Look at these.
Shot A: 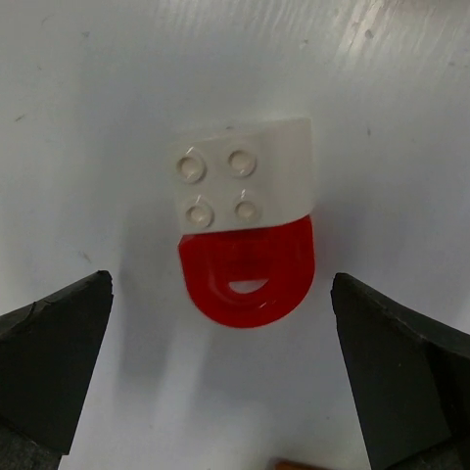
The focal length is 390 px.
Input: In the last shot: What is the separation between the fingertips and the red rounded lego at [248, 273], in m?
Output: about 0.014 m
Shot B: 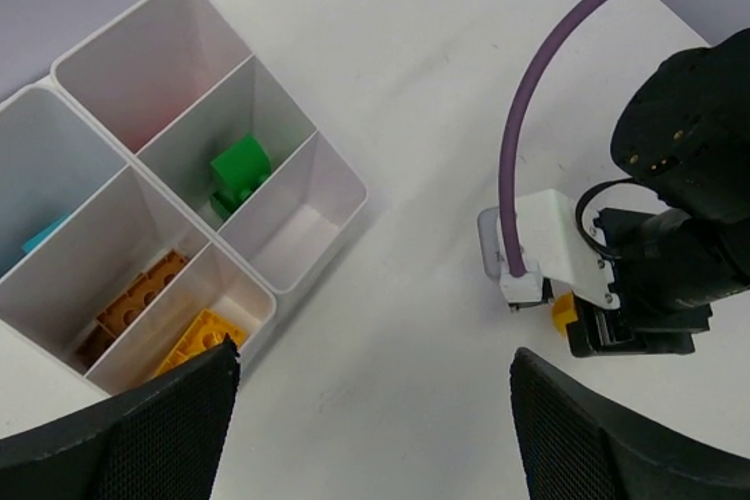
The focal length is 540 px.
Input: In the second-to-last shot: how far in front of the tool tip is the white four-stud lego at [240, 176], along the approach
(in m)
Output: about 0.010 m
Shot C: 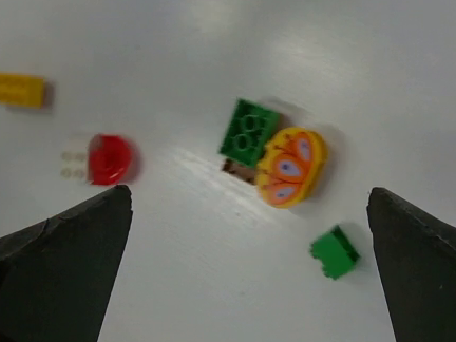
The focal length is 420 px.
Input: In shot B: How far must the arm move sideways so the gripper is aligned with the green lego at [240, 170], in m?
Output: left: 0.090 m
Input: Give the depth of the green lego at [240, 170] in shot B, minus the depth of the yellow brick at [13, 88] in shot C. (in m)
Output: -0.075 m
